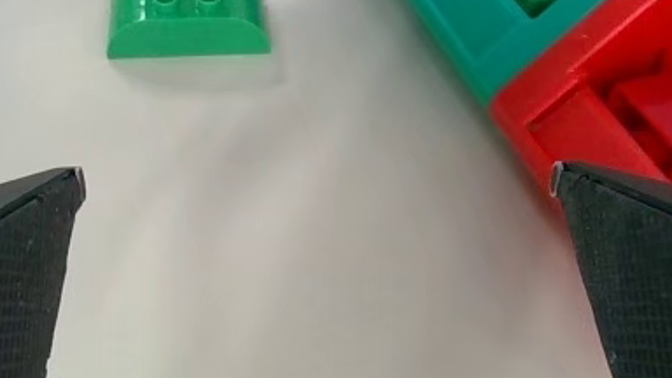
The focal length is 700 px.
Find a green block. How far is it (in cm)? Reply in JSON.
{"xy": [168, 9], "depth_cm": 25.2}
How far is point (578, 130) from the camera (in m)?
0.201
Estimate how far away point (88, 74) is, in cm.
25.6
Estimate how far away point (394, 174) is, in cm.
23.3
